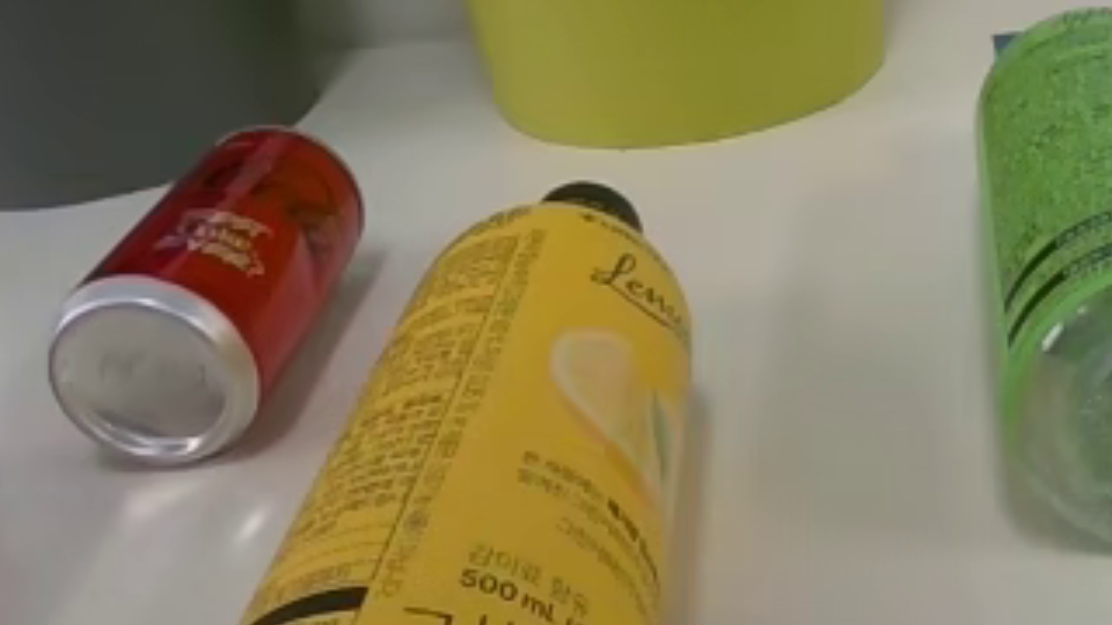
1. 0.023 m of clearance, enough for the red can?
nope
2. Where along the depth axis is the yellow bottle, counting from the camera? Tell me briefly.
From where the picture was taken, the yellow bottle is about 0.186 m away.
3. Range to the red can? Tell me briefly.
From where the picture was taken, the red can is about 0.328 m away.
